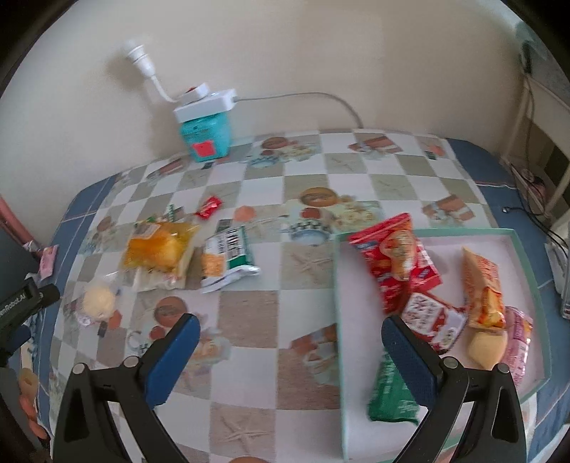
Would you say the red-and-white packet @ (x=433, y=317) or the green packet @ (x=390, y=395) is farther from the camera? The red-and-white packet
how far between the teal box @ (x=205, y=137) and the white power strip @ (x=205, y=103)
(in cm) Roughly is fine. 7cm
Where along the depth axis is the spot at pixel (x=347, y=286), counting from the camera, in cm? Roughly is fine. 22cm
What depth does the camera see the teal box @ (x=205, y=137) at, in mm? 340mm
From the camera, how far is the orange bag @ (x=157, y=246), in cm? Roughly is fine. 21cm
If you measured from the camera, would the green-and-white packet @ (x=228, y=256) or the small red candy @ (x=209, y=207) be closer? The green-and-white packet
